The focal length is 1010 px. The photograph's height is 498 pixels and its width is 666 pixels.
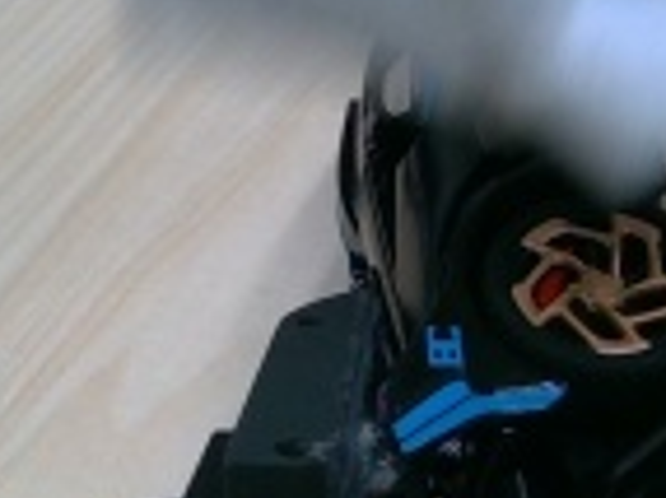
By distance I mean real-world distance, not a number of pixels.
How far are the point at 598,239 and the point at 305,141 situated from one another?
13.4cm

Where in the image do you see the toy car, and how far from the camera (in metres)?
(551, 449), 0.079 metres

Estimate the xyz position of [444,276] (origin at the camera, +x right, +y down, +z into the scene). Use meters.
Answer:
(0.010, 0.002, 0.084)

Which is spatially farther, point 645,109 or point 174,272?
point 174,272

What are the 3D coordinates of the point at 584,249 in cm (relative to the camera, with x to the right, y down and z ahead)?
(2.1, 0.0, 8.4)

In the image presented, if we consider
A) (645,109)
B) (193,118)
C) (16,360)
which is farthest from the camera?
(193,118)

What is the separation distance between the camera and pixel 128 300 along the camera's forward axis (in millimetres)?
193

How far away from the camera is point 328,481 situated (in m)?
0.071

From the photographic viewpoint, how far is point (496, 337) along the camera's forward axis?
0.081m

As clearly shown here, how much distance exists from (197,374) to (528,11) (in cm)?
11.8

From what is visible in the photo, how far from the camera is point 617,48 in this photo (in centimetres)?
7.2

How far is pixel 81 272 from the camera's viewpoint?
0.201 metres

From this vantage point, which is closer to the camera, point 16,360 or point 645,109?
point 645,109

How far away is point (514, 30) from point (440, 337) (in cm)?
2.5

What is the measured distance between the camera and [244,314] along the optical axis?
0.607ft

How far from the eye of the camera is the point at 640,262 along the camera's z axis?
8.4 cm

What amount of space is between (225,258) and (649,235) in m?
0.121

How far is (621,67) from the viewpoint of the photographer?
2.85 inches
